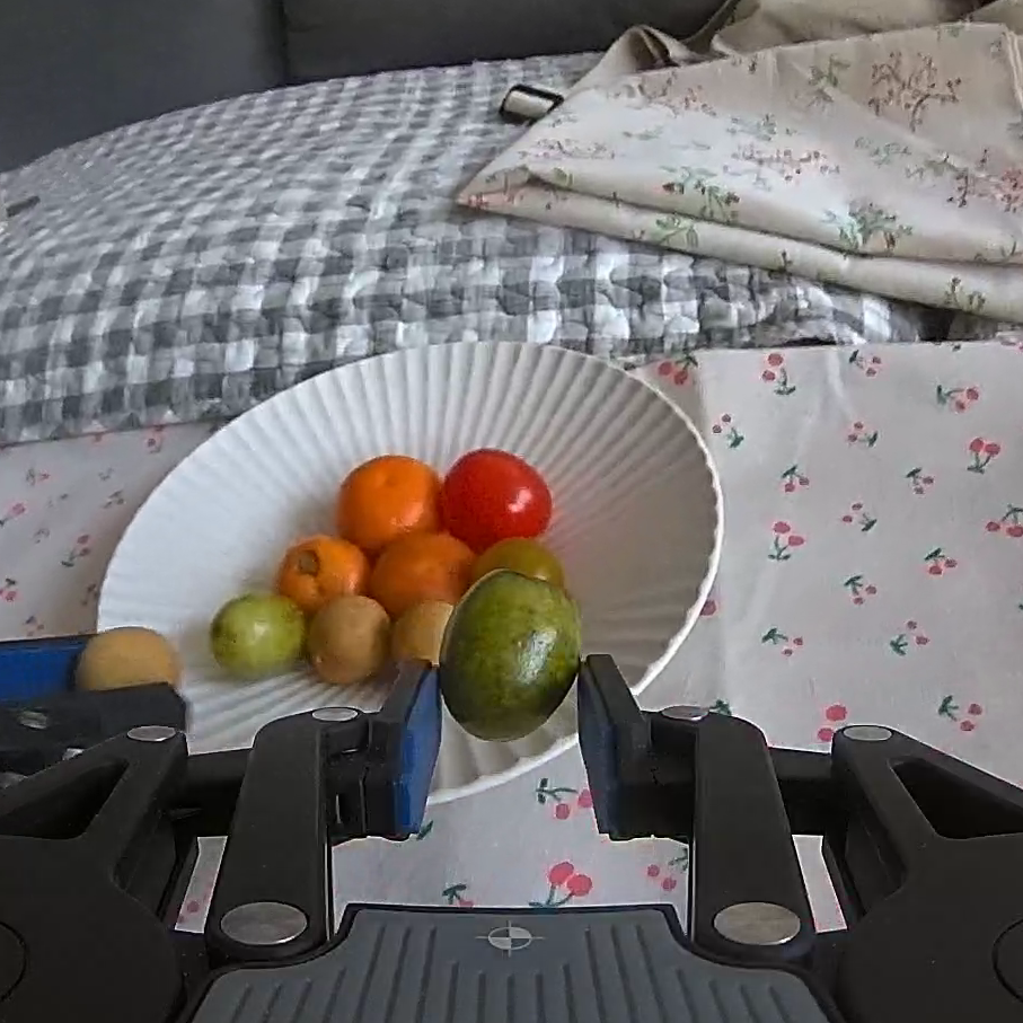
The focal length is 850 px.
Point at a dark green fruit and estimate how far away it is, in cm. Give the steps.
Location: (513, 629)
Edges: (482, 738), (535, 579)
Size in the image = √((535 - 482)² + (738 - 579)²) = 168 px
Physical size ≈ 2.8 cm
Depth = focal length · physical size / size in the image = 850 · 2.8 / 168 = 14.2 cm
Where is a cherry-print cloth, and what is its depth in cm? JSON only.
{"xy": [1003, 553], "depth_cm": 25.7}
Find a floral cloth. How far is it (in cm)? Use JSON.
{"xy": [890, 161], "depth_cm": 41.2}
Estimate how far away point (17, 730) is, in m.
0.142
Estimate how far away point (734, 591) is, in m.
0.281
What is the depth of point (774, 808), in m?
0.074
